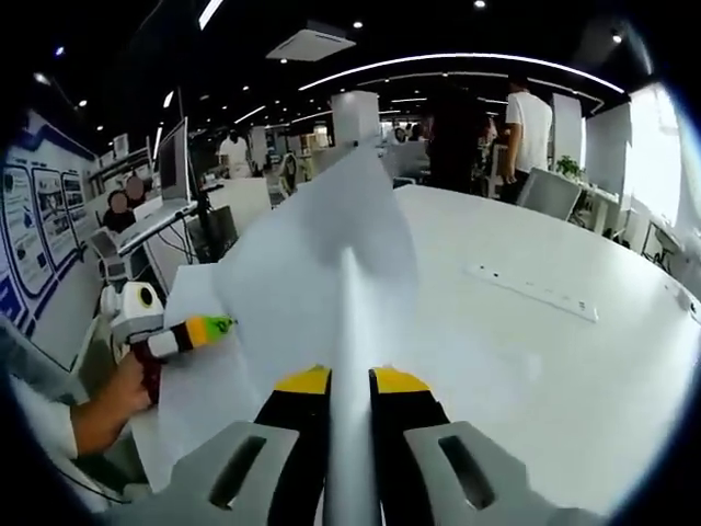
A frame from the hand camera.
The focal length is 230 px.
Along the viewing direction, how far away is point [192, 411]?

18.6 centimeters

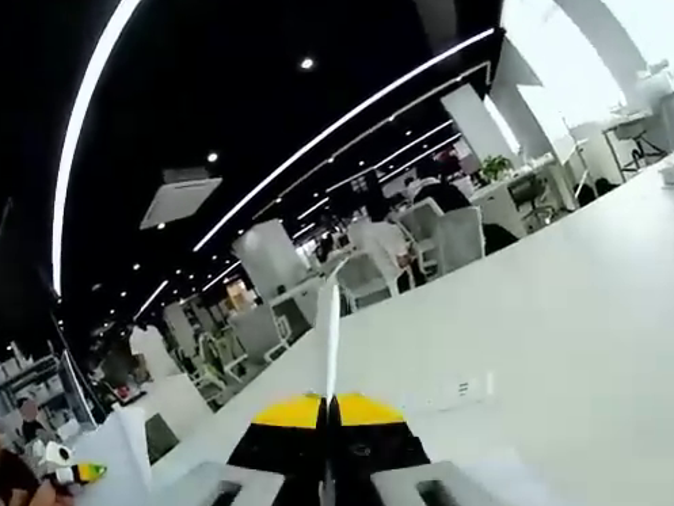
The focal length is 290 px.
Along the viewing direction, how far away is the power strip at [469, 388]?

31.9 centimeters

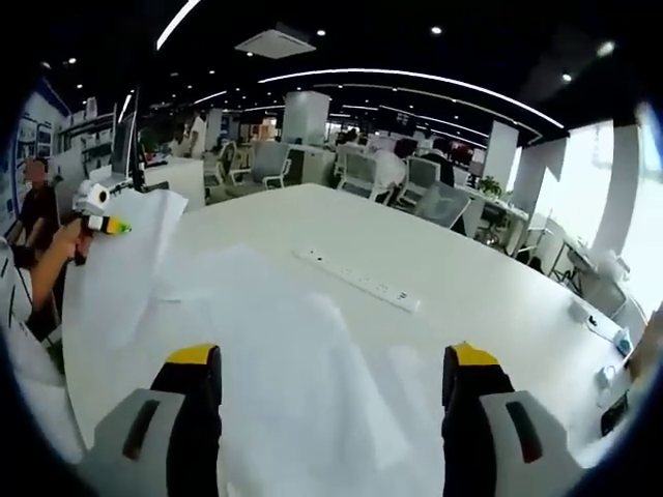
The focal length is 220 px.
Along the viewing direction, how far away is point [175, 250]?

43.8 centimeters

